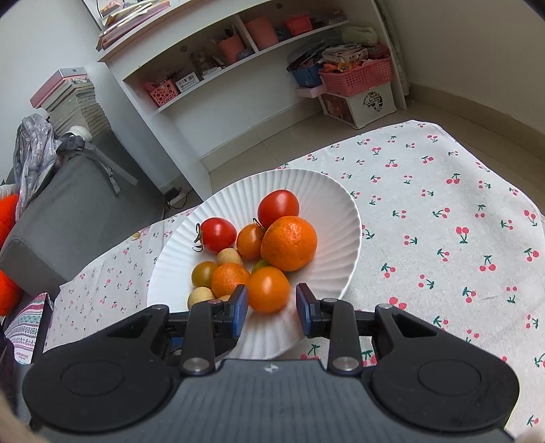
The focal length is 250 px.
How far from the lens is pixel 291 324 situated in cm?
15.9

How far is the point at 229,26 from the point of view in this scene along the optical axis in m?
0.84

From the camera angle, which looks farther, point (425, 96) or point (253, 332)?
point (425, 96)

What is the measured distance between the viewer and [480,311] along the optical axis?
122 millimetres

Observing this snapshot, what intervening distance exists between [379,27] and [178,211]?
121.7 cm

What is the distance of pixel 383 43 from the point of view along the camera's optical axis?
74.6 cm

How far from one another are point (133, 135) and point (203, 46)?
53.3cm

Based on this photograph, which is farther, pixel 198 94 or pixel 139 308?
pixel 198 94

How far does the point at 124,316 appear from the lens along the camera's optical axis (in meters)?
0.29

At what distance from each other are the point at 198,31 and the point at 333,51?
0.55 m

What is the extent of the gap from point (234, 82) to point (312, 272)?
1186mm

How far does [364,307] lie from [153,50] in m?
0.87

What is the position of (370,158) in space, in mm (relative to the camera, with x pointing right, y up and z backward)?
(119, 87, -277)

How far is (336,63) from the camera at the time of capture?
80.4 centimetres

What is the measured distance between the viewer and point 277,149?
3.774ft

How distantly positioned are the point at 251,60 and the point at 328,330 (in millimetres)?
1281

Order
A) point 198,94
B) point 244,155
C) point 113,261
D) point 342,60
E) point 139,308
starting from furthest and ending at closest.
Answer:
point 244,155
point 198,94
point 342,60
point 113,261
point 139,308

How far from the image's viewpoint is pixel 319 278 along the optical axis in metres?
0.18

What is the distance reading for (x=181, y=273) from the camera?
25.3 cm

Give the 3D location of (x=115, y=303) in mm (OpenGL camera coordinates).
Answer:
(-231, -107, -317)

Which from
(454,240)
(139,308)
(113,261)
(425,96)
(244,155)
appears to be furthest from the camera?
(244,155)

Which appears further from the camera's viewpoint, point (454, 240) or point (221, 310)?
point (454, 240)

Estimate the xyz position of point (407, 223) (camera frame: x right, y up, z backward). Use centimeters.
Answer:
(11.9, 0.7, -19.9)
